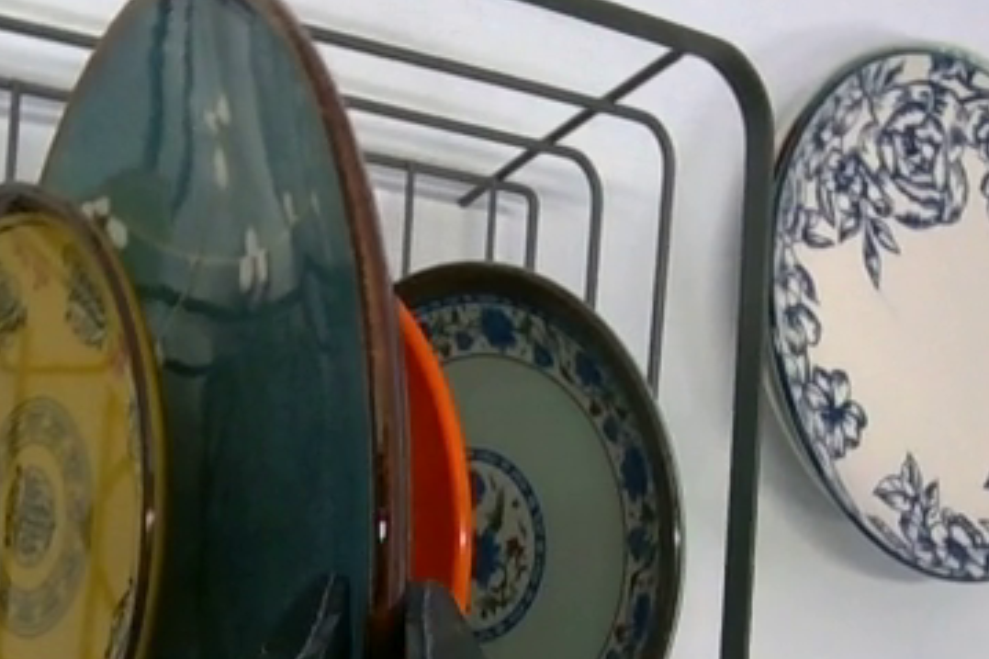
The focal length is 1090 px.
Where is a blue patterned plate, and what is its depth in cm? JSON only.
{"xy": [949, 312], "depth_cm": 46.0}
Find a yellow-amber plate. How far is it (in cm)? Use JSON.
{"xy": [12, 365], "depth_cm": 24.9}
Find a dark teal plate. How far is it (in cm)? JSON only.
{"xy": [207, 144], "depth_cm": 18.1}
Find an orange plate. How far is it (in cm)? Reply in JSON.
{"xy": [433, 434], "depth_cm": 22.3}
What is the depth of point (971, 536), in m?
0.447
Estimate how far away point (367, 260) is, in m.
0.151
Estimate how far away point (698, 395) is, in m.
0.424
